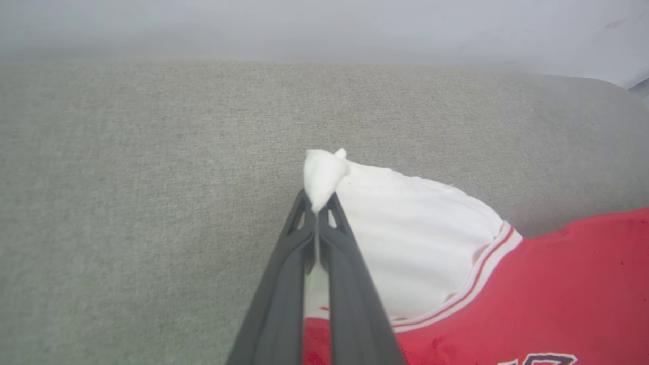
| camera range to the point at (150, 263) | 16.7 centimeters |
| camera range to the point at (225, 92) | 24.1 centimeters |
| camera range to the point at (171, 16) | 34.5 centimeters |
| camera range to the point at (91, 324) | 14.8 centimeters |
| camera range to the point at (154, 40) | 37.0 centimeters |
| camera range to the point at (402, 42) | 45.5 centimeters |
